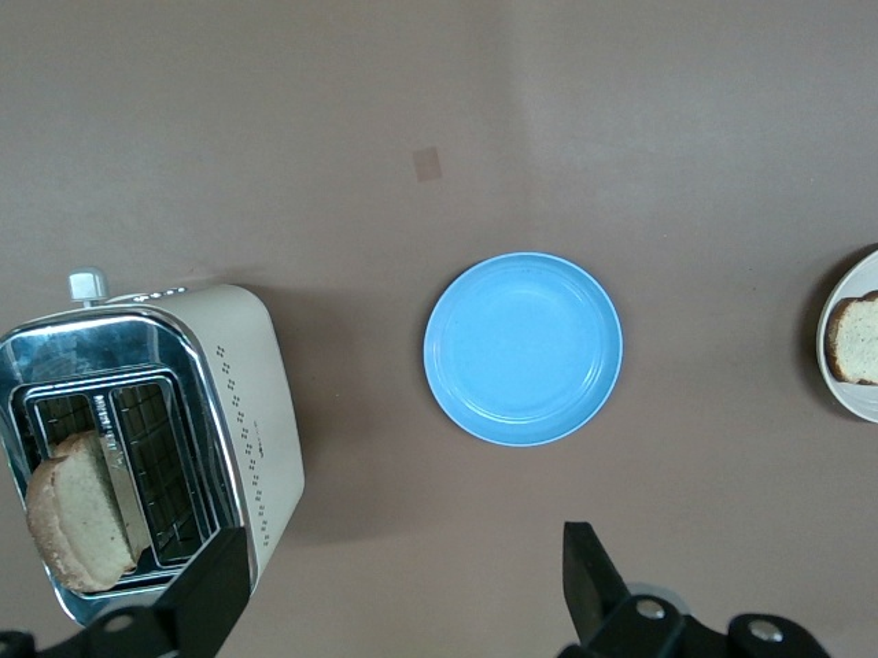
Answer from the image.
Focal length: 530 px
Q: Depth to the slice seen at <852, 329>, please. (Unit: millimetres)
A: 534 mm
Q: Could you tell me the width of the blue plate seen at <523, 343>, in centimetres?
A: 19.8 cm
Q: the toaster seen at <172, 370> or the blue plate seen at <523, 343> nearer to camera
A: the toaster
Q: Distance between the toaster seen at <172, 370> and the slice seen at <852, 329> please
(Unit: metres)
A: 0.625 m
